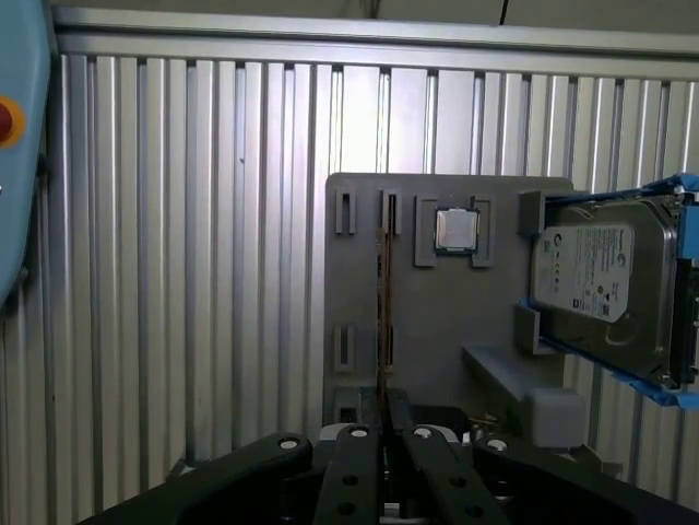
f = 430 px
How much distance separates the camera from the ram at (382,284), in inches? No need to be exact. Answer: 14 inches
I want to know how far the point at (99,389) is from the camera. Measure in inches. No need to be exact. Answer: 14 inches
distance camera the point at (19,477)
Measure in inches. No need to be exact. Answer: 14 inches
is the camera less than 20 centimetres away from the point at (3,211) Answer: No
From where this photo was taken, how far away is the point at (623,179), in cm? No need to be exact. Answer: 36 centimetres
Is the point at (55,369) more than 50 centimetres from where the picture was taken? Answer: No
